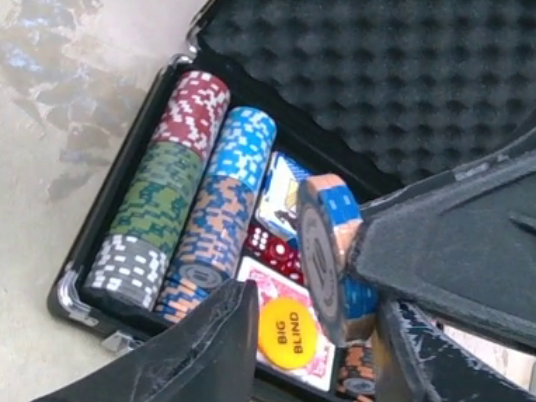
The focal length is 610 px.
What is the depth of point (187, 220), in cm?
39.5
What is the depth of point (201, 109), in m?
0.411
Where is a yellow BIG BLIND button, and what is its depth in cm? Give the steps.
Location: (288, 331)
Endpoints: (287, 299), (287, 369)
Apparent size = 369 - 299 = 70 px
True size: about 4.6 cm
Distance = focal length * true size / apparent size = 610 * 4.6 / 70 = 40.1 cm
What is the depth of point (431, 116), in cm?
49.5
